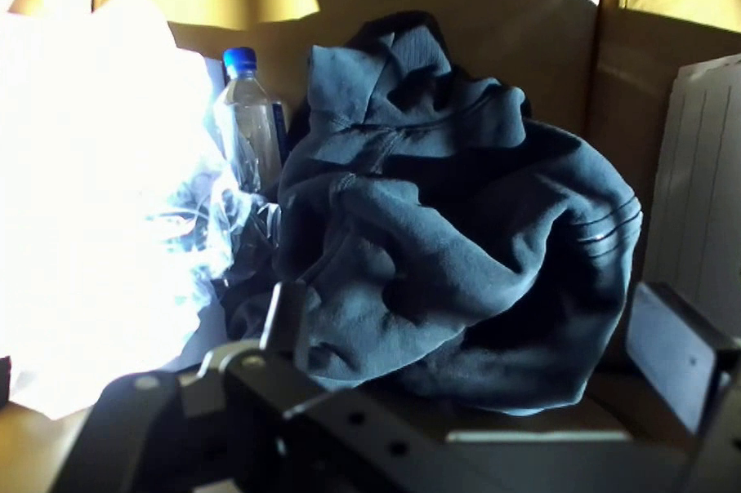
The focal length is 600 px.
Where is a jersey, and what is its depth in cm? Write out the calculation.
Pixel: (423, 258)
Edge pixels: (278, 187), (639, 237)
Apparent size = √((639 - 278)² + (237 - 187)²) = 364 px
Real size ≈ 31.2 cm
Depth = focal length · real size / apparent size = 600 · 31.2 / 364 = 51.4 cm
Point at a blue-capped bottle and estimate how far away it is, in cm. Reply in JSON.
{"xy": [256, 117], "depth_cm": 61.2}
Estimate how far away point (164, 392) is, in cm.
10.6
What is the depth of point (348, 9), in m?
0.667
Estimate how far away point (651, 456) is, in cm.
9.4
